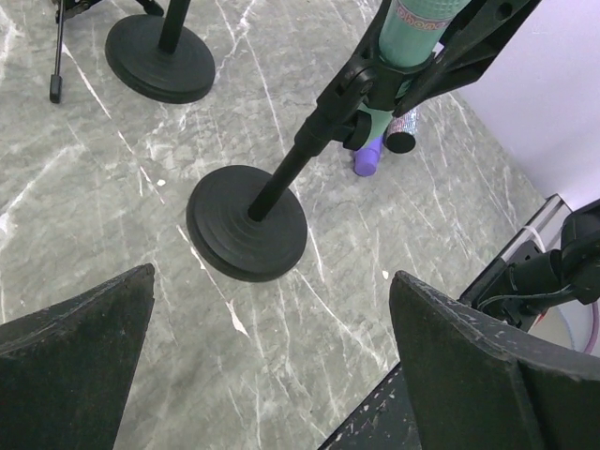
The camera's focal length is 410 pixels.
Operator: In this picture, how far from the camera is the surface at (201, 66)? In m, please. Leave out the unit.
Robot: 0.423
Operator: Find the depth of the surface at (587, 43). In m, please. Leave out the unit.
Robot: 0.621
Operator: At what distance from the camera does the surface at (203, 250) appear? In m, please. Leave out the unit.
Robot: 0.336
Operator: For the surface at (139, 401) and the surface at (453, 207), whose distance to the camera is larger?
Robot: surface at (453, 207)
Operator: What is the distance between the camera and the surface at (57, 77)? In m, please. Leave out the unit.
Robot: 0.330
